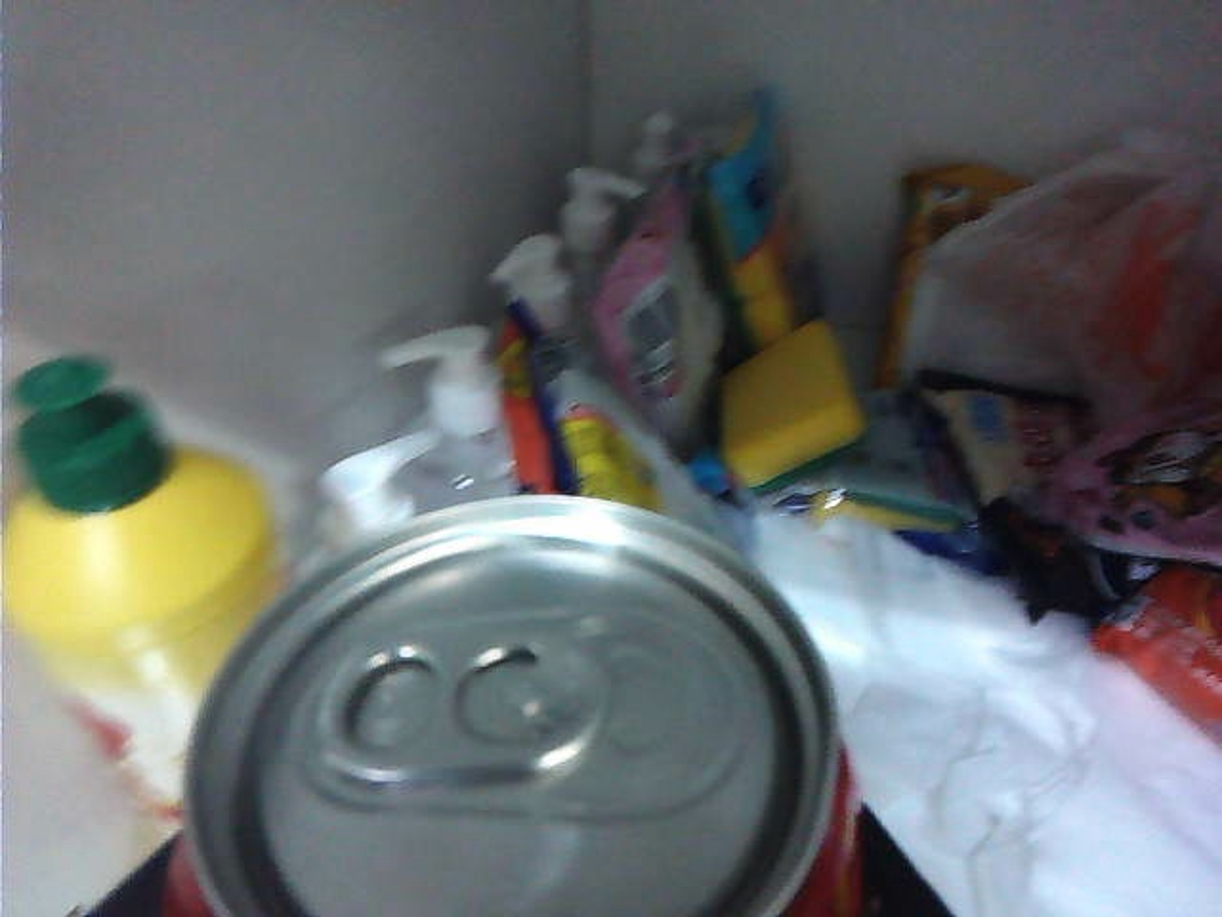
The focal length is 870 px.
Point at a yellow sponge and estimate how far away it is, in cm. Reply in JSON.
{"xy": [791, 411], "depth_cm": 44.5}
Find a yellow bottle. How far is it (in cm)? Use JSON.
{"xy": [138, 539], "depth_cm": 18.2}
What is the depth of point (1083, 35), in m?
0.47
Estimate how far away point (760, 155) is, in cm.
46.6
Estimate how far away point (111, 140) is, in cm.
21.3
